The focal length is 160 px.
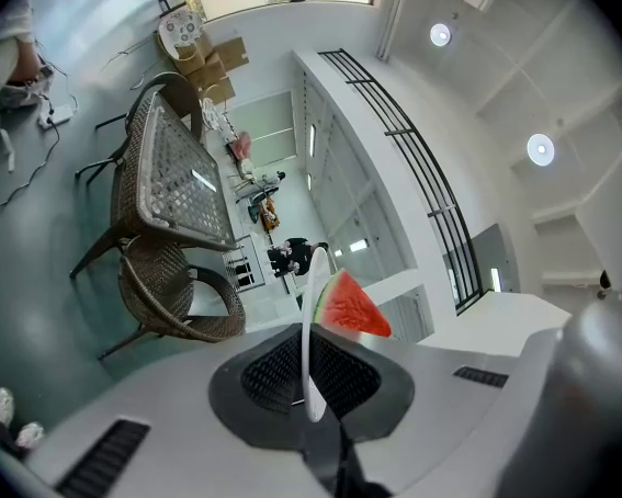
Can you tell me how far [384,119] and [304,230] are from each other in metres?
4.58

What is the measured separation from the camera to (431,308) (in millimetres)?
1690

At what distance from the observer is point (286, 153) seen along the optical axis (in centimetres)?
551.2

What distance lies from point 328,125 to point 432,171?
2130 millimetres

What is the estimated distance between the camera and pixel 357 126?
188.0cm

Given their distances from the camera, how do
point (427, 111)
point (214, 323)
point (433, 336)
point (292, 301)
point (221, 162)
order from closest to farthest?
point (214, 323) < point (433, 336) < point (427, 111) < point (221, 162) < point (292, 301)

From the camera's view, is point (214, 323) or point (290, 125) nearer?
point (214, 323)

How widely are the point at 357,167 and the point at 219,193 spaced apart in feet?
8.38

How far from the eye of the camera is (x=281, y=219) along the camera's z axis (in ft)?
20.21

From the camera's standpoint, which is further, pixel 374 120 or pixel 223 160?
pixel 223 160

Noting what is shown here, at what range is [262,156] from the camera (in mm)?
5231

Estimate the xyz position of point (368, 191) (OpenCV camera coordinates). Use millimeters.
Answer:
(902, -901, 2448)

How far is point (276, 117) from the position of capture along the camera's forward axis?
3.87m

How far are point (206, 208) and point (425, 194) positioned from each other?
2500 millimetres

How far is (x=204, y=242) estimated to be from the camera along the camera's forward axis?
21.11 inches

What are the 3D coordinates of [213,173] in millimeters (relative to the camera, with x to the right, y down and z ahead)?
(-539, -417, 779)

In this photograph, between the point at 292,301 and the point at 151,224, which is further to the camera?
the point at 292,301

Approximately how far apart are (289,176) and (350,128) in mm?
4731

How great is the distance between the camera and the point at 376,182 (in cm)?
193.4

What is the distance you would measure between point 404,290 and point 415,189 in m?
1.36

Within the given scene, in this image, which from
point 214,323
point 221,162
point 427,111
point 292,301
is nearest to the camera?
point 214,323

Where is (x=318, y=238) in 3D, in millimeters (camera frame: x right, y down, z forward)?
(294, -396, 6242)

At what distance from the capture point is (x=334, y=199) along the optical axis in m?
4.47
